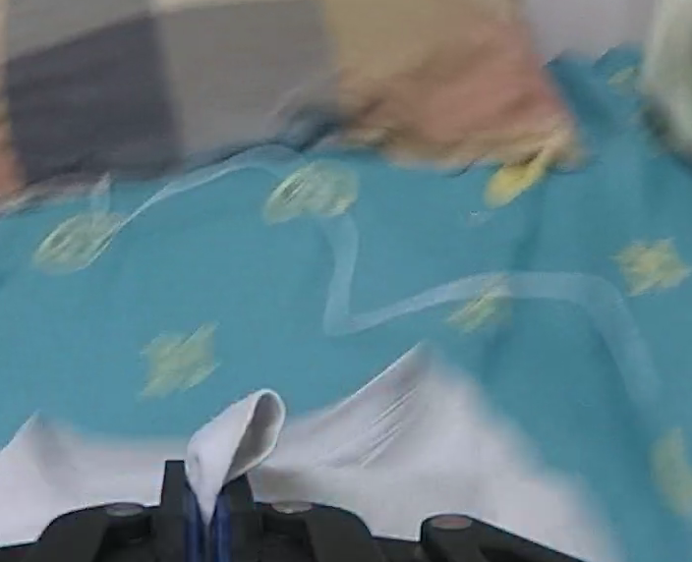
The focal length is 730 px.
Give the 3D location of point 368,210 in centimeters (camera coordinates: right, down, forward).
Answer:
(1.8, -5.5, 57.7)

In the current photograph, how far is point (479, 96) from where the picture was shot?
70.6cm

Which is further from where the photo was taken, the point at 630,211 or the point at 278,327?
the point at 630,211

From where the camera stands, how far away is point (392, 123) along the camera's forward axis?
0.694 m

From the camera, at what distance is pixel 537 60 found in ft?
2.502

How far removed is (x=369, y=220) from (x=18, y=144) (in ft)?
1.190

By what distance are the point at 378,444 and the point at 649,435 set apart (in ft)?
0.531

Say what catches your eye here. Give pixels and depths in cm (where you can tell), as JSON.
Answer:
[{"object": "thin pale cord", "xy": [521, 284]}, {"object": "white shirt", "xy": [233, 445], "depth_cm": 12.8}]

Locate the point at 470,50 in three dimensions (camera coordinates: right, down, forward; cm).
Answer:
(13.5, -23.6, 73.0)

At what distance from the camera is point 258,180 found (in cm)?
62.9

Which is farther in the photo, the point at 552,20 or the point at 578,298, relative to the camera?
the point at 552,20

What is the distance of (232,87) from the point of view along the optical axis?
693 mm

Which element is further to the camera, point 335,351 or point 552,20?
point 552,20

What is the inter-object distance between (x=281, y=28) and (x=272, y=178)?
190 mm

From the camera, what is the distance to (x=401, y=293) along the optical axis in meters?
0.482

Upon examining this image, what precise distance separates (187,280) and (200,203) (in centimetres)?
11.4

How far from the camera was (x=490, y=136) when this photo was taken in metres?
0.680

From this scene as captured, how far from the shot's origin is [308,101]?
27.34 inches
